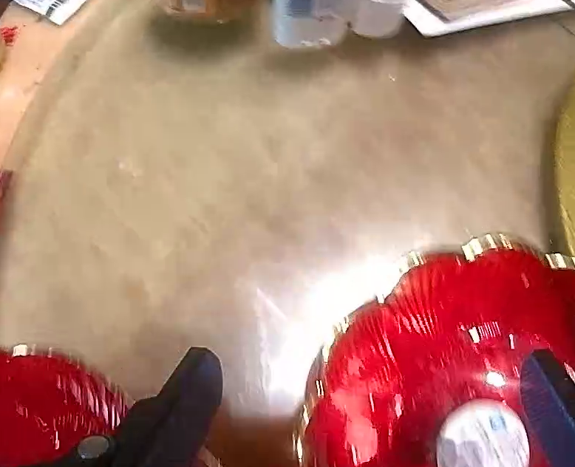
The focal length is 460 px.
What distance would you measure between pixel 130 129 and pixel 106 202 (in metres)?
0.045

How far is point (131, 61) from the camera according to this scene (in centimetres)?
26.6

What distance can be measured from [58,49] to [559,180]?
33.5cm

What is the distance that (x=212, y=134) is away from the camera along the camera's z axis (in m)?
0.247

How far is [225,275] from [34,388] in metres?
0.109

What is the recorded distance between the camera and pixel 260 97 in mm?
257

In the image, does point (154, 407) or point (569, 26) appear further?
point (569, 26)

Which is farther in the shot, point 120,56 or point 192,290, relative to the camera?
point 120,56

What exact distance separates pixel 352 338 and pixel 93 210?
155 mm

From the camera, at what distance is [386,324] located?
0.154 metres

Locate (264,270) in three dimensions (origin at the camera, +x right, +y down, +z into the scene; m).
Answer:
(-0.011, 0.018, 0.220)

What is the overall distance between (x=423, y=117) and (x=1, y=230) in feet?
0.836

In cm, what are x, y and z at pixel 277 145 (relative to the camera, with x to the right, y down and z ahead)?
(-0.6, -4.7, 24.5)

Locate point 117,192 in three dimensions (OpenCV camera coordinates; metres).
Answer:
(-0.092, -0.021, 0.233)

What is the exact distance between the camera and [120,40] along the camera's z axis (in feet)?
0.894

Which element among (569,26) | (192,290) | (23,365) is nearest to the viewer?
(23,365)

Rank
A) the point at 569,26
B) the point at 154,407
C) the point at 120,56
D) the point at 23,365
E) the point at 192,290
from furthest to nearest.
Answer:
1. the point at 569,26
2. the point at 120,56
3. the point at 192,290
4. the point at 23,365
5. the point at 154,407

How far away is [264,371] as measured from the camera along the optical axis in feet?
0.663

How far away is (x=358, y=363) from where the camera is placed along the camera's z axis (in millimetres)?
149

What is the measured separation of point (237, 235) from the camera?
22.6 centimetres

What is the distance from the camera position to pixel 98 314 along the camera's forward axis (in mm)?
209

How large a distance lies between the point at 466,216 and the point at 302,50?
14.4 centimetres

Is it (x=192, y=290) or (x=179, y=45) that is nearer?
(x=192, y=290)
